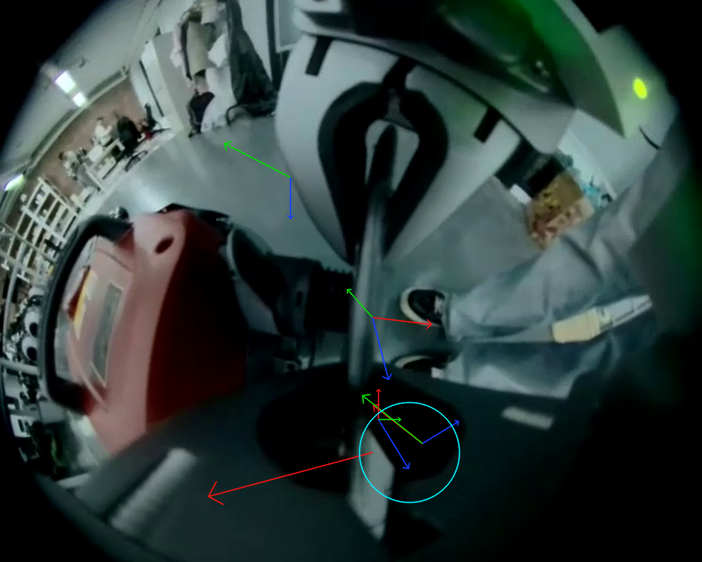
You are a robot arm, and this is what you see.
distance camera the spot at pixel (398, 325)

Approximately 46.7 cm

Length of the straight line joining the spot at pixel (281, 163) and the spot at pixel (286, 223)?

Approximately 52.9 cm

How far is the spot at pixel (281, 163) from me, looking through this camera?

Approximately 82.7 cm

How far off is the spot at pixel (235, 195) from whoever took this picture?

Approximately 69.0 cm

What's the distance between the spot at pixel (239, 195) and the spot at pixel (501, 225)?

Approximately 151.1 cm

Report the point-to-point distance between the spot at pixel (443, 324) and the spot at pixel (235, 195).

Approximately 105.7 cm

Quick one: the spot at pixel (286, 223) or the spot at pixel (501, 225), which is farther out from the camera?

The spot at pixel (501, 225)

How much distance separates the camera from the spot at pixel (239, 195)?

Approximately 69.1 cm

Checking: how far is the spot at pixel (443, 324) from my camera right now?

Approximately 42.9 cm

